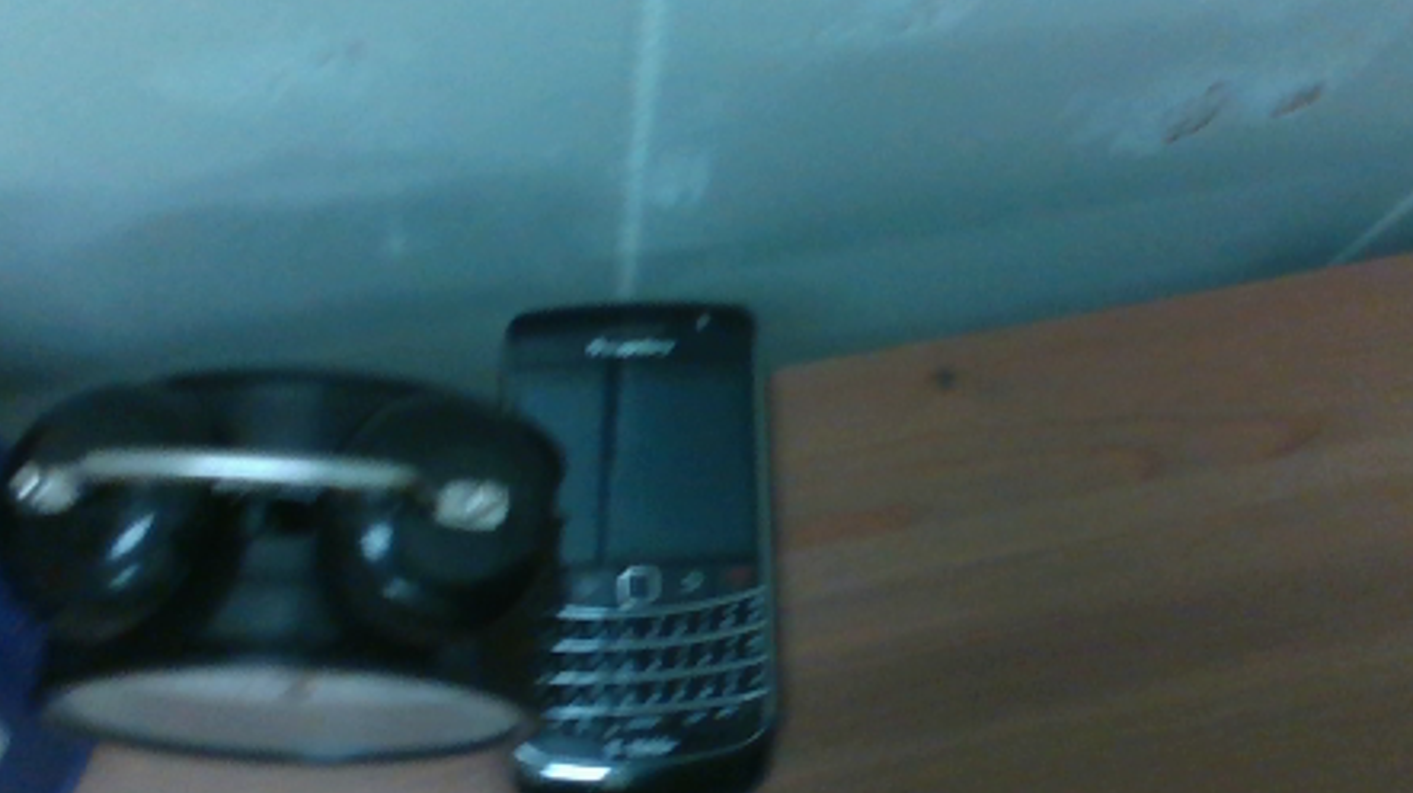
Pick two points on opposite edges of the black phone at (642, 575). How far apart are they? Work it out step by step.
Physical size ≈ 11.0 cm
Opposite edges: (634, 304), (650, 790)
Size in pixels = √((650 - 634)² + (790 - 304)²) = 486 px
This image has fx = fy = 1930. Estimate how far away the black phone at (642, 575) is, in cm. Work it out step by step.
Distance = focal length · physical size / size in pixels = 1930 · 11.0 / 486 = 43.7 cm
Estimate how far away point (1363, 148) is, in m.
0.503
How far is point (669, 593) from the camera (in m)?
0.431
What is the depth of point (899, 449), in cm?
45.9
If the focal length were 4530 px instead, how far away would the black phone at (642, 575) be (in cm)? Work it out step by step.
Distance = focal length · physical size / size in pixels = 4530 · 11.0 / 486 = 102.5 cm
